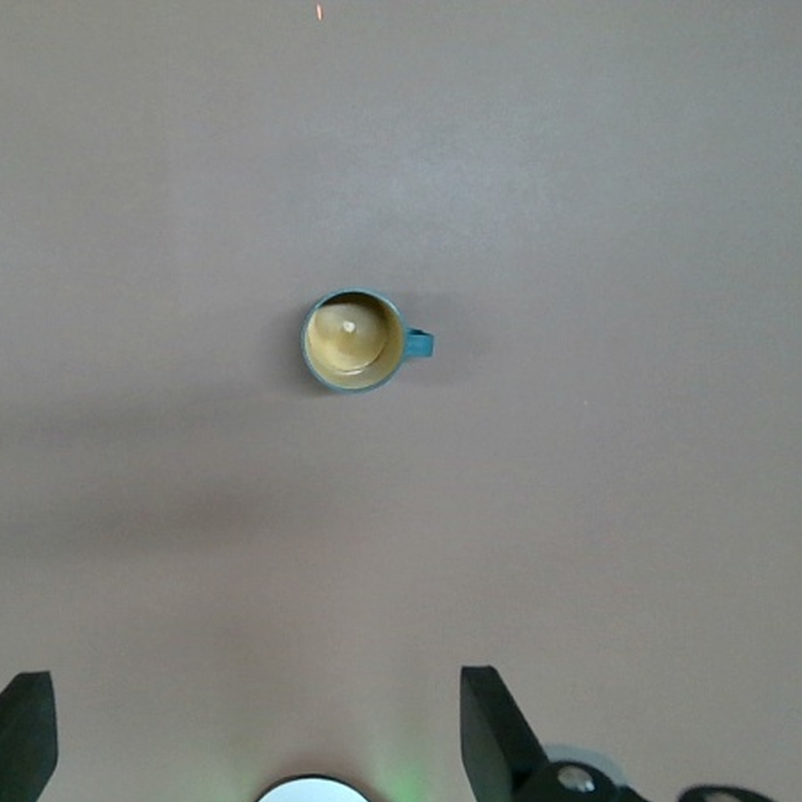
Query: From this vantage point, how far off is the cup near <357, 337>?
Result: 24.7 inches
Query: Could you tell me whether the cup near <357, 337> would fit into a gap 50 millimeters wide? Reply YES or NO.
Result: NO
